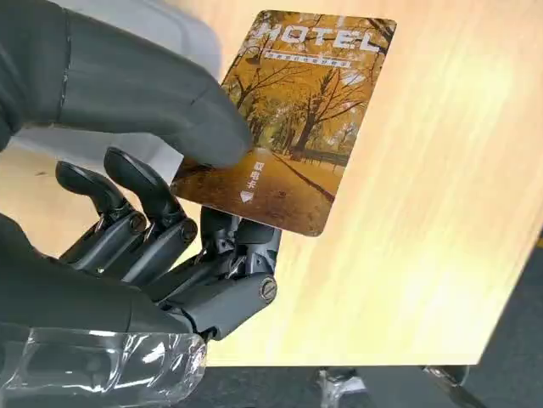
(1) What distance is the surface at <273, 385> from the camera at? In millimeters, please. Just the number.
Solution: 1238
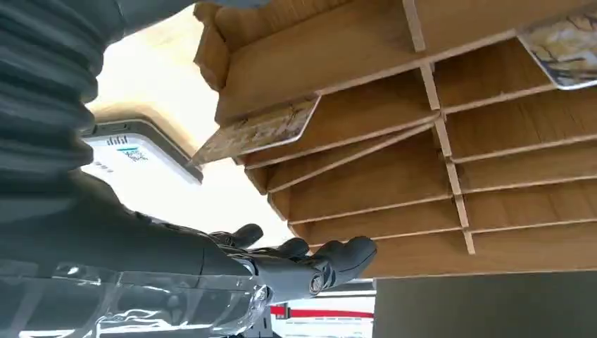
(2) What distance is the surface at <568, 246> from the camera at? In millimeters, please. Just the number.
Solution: 162
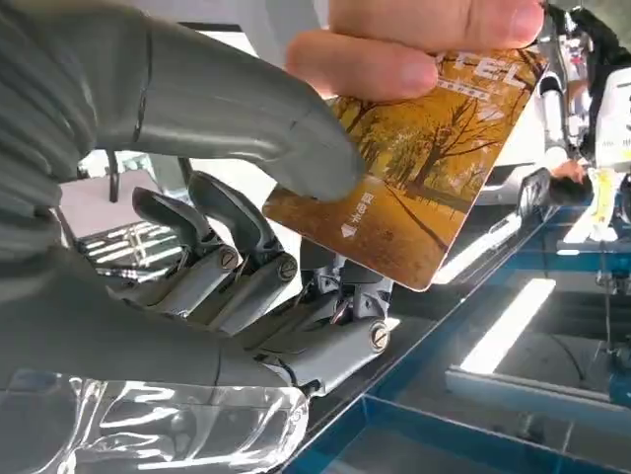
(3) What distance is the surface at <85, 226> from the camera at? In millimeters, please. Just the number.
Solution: 1377
